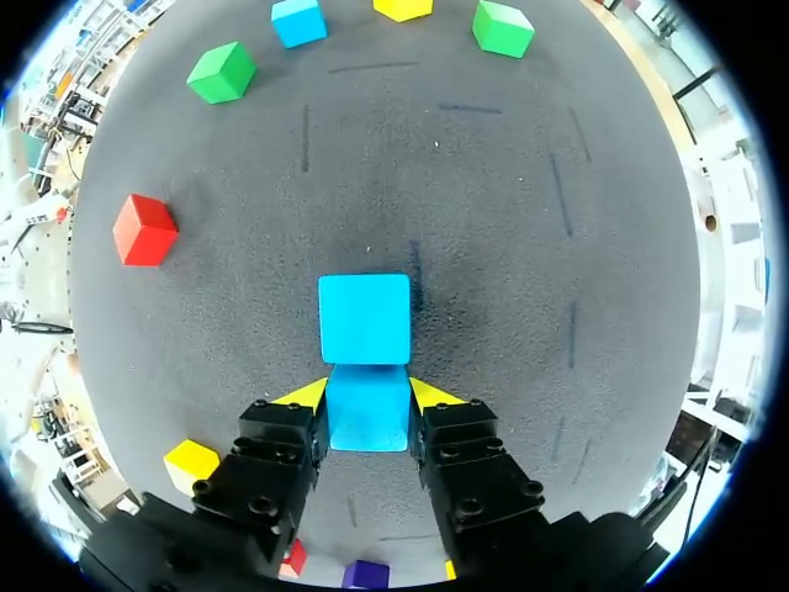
Does the blue cube at 365,308 need to move down or up in the image so that it reaches the yellow cube at 190,461? -> Down
So the gripper opens to 6 centimeters. Is the blue cube at 365,308 too wide for it? (yes/no) -> No
left or right: which way does the blue cube at 365,308 go to reach the yellow cube at 190,461? -> Left
